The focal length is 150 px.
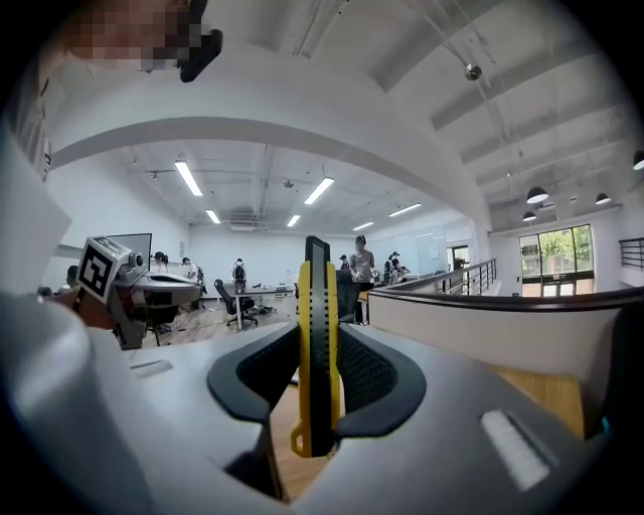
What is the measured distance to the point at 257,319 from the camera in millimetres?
3498

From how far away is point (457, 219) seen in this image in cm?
400.4

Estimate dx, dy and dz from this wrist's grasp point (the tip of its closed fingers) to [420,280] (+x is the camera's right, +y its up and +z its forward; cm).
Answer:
(114.2, -23.3, 146.7)

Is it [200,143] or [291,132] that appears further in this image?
[200,143]

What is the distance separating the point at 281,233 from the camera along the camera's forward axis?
6.392 meters

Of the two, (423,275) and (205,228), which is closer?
(423,275)

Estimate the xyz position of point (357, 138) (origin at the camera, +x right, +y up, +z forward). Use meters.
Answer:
(0.310, 1.020, 1.114)

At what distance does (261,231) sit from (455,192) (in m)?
6.368

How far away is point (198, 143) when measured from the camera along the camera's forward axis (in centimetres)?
195.2

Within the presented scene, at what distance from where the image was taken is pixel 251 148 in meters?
2.446

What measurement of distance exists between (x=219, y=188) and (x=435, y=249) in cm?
711.1

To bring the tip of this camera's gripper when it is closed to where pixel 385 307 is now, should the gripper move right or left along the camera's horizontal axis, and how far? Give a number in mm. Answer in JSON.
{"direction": "right", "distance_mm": 441}

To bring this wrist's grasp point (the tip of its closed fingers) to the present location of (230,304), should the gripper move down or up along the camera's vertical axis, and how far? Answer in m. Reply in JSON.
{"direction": "down", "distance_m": 1.047}

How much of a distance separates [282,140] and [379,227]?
20.008 feet

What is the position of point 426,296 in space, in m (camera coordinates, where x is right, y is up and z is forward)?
(0.601, -0.236, 0.764)

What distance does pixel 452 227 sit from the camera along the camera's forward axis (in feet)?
13.603

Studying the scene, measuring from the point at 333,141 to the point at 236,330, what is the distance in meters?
3.540

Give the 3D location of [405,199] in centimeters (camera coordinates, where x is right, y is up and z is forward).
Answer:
(308.2, 207.5, 506.4)

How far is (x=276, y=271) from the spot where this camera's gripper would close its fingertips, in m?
6.375

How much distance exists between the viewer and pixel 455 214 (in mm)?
4042

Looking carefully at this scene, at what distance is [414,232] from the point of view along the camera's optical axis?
523.0cm

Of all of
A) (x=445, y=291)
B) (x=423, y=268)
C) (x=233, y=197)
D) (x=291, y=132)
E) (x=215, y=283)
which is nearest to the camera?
(x=291, y=132)

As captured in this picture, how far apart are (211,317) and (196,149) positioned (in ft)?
13.150

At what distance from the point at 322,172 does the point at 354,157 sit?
265.7 cm

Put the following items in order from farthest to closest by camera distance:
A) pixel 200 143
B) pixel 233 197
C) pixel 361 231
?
pixel 361 231 → pixel 233 197 → pixel 200 143

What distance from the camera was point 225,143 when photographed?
2168 millimetres

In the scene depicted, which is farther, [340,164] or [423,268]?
[423,268]
